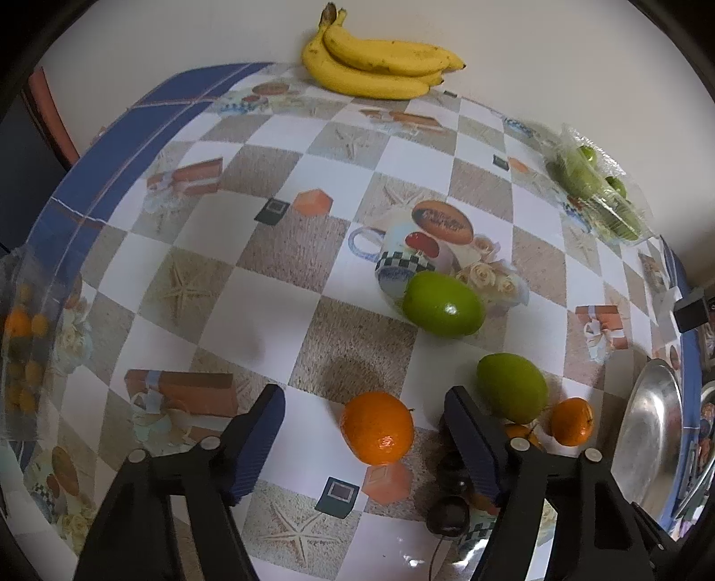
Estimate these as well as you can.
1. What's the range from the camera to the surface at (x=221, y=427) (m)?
0.143 metres.
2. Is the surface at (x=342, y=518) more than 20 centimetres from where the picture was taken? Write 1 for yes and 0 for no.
0
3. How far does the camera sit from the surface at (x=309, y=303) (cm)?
17.5 centimetres.
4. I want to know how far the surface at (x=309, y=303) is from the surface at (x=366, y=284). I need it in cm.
4.0 centimetres.
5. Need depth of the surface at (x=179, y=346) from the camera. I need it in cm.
15.5 centimetres.
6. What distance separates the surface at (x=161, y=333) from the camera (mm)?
156 millimetres.
